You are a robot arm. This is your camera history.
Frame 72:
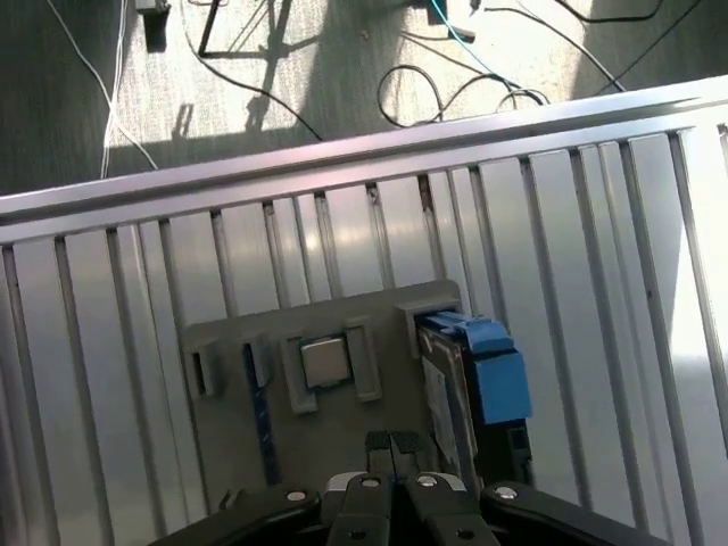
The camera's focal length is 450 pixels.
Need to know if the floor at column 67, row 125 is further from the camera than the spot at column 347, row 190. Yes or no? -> yes
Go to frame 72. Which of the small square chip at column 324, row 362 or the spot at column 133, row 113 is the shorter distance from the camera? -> The small square chip at column 324, row 362 is in front.
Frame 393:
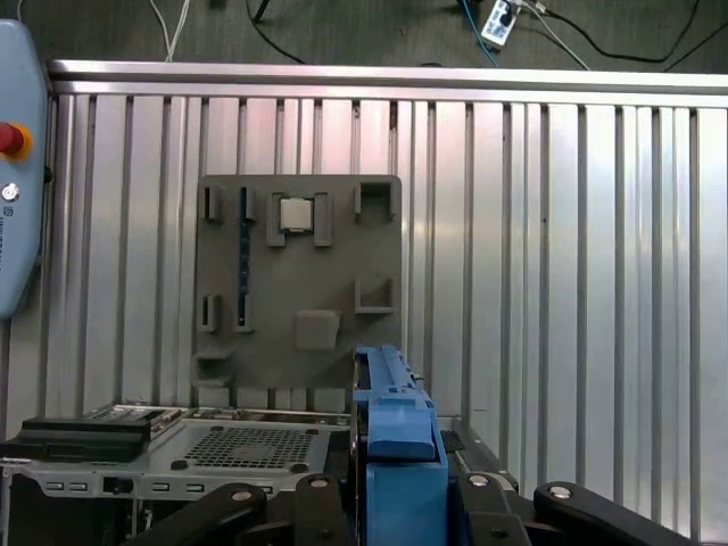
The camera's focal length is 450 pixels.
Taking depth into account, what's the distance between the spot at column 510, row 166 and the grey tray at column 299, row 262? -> About 24.3 centimetres.
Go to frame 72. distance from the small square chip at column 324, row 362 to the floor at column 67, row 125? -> Straight line: 123.7 centimetres.
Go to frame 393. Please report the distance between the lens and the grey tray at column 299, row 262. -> I'd estimate 46.0 centimetres.
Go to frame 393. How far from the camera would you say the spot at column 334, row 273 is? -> It's about 45.9 centimetres away.
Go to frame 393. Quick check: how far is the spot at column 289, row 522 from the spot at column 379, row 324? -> Roughly 35.9 centimetres in a straight line.
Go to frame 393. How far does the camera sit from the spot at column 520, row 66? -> Close to 133.6 centimetres.
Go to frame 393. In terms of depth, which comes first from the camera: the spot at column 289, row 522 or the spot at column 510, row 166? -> the spot at column 289, row 522
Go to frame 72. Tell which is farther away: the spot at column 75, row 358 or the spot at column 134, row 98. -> Probably the spot at column 134, row 98.
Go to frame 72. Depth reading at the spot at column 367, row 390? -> I'd estimate 32.3 centimetres.
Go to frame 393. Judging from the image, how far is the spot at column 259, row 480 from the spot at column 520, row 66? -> It comes to 140.3 centimetres.
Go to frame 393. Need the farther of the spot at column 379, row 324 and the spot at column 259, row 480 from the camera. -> The spot at column 379, row 324 lies farther out.
